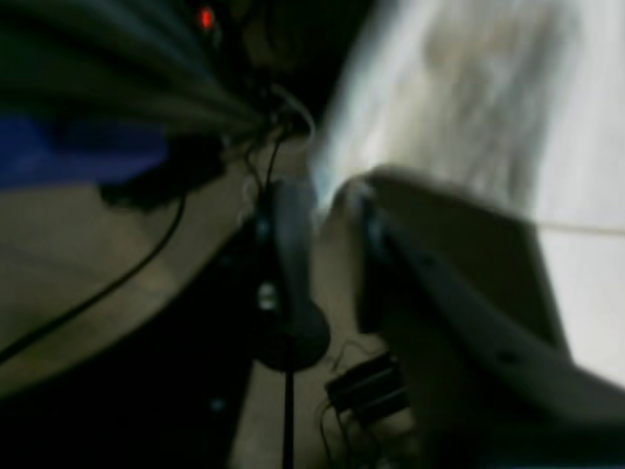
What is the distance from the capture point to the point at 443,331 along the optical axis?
0.206ft

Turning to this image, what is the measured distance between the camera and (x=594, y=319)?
0.137 metres

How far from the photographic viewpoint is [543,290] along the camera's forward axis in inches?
5.35

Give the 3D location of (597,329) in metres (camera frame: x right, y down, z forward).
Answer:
(0.115, 0.039, 0.138)

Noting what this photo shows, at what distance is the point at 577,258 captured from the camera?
130 millimetres

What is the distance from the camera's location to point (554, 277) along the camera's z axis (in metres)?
0.134

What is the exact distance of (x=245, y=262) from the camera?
8.6cm

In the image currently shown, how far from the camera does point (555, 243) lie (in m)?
0.130

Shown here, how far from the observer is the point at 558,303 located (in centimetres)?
13.5

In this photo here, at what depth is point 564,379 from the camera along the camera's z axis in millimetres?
51

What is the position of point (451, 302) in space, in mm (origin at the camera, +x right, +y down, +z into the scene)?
(27, 13, 68)
